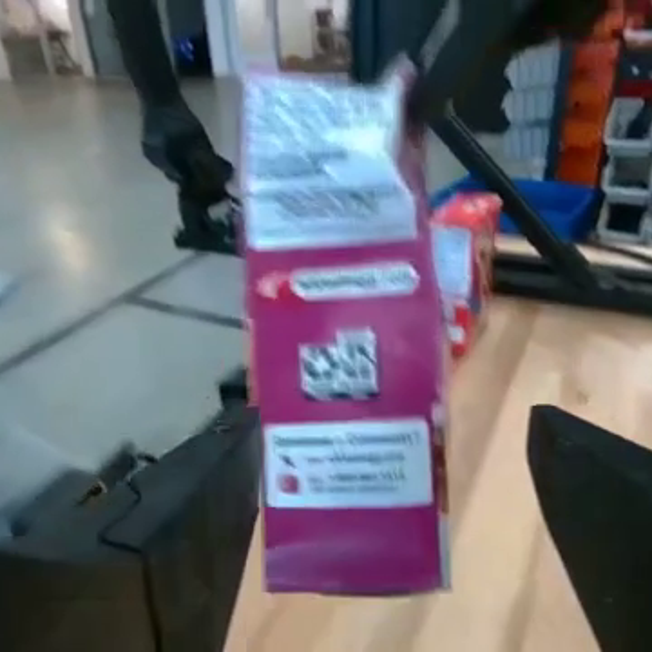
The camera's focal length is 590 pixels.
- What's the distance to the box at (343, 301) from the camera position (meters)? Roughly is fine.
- Around 0.12 meters.
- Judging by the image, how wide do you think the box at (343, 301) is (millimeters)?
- roughly 39 millimeters
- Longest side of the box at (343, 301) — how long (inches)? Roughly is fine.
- I'd say 4 inches.
